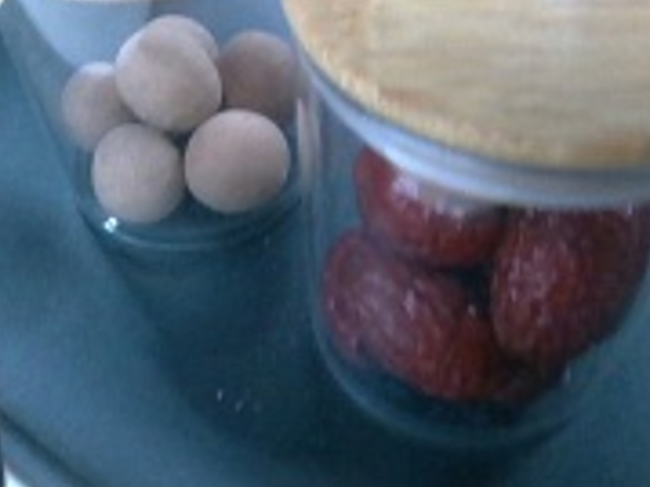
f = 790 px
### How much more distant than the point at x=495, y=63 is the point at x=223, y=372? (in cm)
7.4 centimetres

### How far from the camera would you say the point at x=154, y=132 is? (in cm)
16.1 centimetres

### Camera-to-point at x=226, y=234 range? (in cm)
18.1 centimetres

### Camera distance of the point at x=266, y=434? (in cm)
15.6 centimetres

